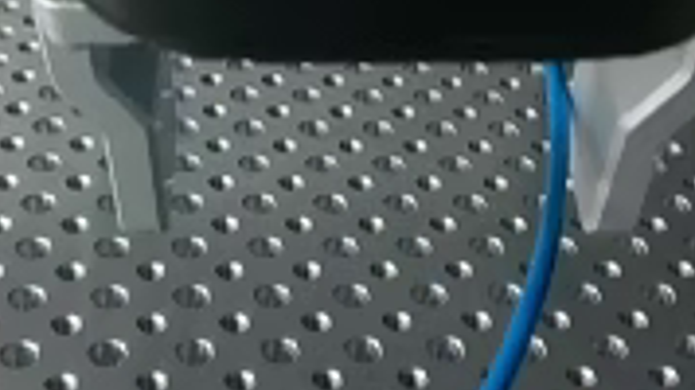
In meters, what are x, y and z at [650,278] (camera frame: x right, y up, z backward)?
(0.079, -0.022, -0.315)

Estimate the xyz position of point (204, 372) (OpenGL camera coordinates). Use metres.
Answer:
(-0.032, -0.040, -0.268)

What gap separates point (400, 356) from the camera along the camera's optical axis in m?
0.28

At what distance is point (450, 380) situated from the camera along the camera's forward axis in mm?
275

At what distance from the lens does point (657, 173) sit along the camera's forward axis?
35.8 cm

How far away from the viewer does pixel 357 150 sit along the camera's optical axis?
14.07 inches

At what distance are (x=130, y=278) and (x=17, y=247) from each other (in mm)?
32

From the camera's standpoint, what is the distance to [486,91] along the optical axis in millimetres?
390

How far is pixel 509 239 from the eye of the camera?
32.3cm

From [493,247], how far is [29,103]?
0.483 feet

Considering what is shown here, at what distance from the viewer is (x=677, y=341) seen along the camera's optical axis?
11.63 inches

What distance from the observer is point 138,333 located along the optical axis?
0.908 feet

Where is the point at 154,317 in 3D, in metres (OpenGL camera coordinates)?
(-0.046, -0.030, -0.283)

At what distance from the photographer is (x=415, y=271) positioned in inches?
12.10

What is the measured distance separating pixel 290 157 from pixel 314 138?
0.046ft
